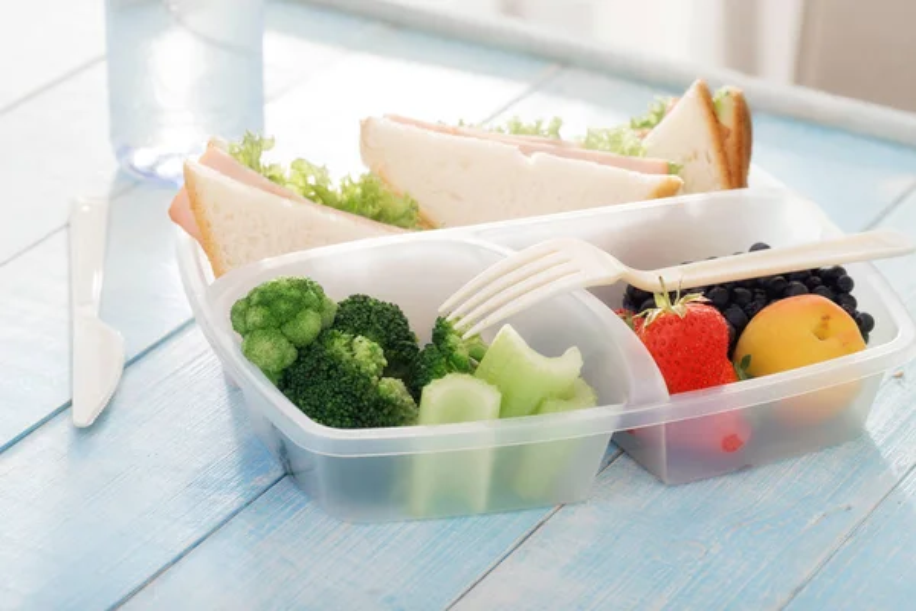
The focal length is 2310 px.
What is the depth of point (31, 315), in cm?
91.6
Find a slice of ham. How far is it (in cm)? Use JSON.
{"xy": [547, 145], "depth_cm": 97.1}
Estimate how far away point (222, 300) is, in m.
0.837
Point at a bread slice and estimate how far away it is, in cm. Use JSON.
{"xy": [495, 176], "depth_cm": 95.5}
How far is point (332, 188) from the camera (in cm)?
95.4
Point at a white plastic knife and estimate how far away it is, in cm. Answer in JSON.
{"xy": [86, 315], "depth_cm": 90.9}
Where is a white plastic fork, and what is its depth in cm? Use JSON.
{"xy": [605, 271], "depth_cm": 83.2}
